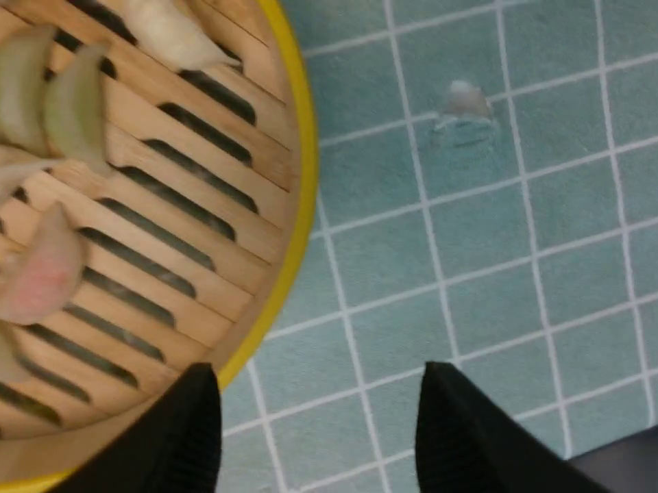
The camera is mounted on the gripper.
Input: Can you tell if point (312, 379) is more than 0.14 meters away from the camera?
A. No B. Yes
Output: B. Yes
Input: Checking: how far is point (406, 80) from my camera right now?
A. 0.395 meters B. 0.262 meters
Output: B. 0.262 meters
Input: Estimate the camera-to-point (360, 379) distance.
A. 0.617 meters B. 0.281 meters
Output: B. 0.281 meters
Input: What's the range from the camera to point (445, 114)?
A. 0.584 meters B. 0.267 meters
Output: B. 0.267 meters
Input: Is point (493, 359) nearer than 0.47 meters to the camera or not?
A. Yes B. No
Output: A. Yes
